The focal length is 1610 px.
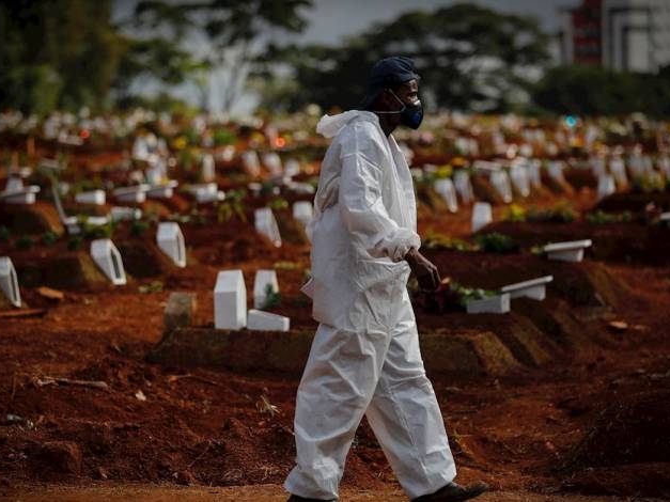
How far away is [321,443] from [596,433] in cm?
217

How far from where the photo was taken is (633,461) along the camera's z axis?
8189 millimetres

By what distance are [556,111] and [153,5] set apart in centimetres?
2034

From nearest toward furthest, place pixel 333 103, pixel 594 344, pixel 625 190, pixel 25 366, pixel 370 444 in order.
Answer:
pixel 370 444
pixel 25 366
pixel 594 344
pixel 625 190
pixel 333 103

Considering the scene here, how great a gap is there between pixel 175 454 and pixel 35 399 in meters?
1.28

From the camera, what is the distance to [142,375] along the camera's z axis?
10.6m

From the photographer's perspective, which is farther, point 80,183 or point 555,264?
point 80,183

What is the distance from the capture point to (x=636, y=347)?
13.3m

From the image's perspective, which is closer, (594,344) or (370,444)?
(370,444)

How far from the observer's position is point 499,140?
142ft

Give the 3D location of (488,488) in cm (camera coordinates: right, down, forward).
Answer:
(75, 115, 781)

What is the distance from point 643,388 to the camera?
10.1m

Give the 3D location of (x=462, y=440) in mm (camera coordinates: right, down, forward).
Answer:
(714, 1066, 9040)

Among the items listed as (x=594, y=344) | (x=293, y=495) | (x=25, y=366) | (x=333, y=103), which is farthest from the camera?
(x=333, y=103)

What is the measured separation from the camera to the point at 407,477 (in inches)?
272

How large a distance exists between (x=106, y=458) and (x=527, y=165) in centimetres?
2197

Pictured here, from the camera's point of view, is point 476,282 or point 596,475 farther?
point 476,282

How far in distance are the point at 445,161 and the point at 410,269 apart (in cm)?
2689

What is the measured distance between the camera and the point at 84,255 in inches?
640

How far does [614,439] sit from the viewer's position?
8.34 meters

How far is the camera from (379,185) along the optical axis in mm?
6824

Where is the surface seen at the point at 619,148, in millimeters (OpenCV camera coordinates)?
(6913, -2482, 39132)

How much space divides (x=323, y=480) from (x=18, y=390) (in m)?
3.36
